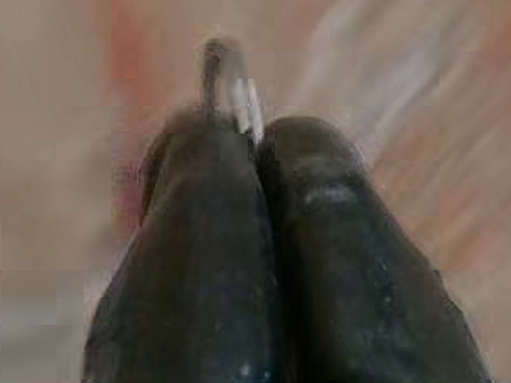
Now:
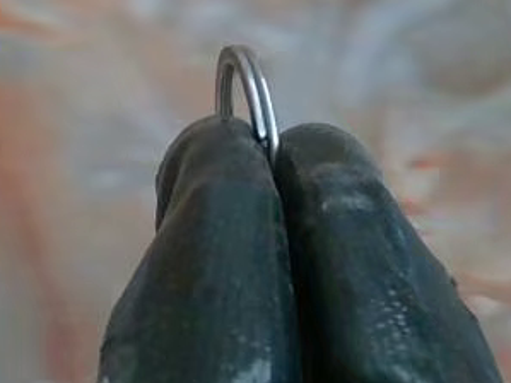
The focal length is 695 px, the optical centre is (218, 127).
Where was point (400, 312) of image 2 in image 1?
on the gripper
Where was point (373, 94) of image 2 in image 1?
out of view
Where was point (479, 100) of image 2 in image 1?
out of view
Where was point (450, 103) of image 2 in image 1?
out of view
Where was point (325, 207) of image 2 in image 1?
on the gripper
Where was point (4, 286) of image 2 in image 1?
out of view
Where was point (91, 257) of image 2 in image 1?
out of view
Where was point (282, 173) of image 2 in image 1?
on the gripper
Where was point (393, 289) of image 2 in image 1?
on the gripper
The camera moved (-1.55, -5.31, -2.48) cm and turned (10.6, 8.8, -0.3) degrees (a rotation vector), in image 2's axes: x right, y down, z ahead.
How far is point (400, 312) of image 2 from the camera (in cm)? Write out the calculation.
In image 1: it moves with the camera, so can't triangulate
Estimated depth ≈ 5.9 cm
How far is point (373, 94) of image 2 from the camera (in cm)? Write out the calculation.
In image 1: out of view, so can't triangulate
Estimated depth ≈ 25.0 cm
